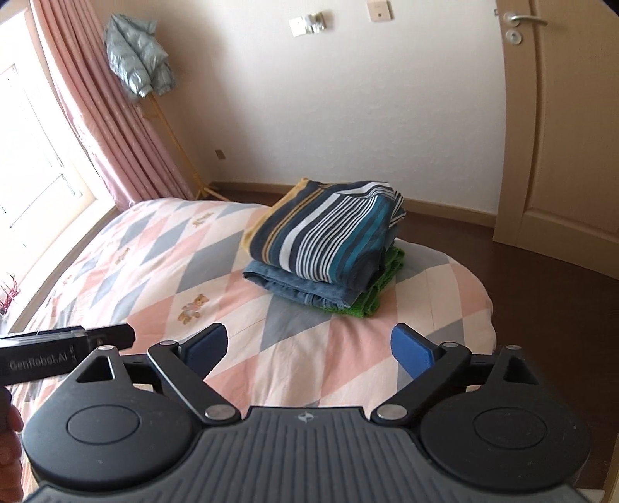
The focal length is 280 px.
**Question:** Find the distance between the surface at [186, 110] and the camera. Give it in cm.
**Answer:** 178.7

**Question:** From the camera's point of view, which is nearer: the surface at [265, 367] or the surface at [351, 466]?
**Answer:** surface at [351, 466]

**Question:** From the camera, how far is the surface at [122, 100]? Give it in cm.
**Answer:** 137.6

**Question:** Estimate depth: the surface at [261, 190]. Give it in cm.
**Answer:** 206.3

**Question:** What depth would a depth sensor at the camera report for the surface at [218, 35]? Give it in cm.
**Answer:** 118.0

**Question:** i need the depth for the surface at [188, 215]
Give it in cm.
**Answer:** 90.2

